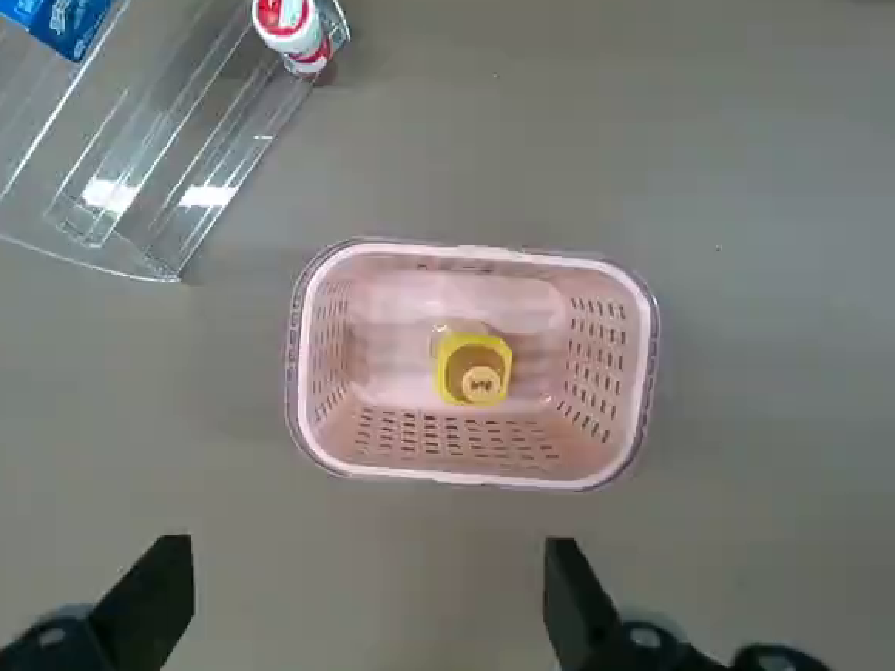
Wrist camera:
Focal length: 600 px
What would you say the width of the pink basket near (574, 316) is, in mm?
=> roughly 199 millimetres
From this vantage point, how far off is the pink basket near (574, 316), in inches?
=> roughly 24.6 inches
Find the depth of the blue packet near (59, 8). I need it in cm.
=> roughly 38.0 centimetres
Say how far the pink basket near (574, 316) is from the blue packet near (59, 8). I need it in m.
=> roughly 0.503 metres
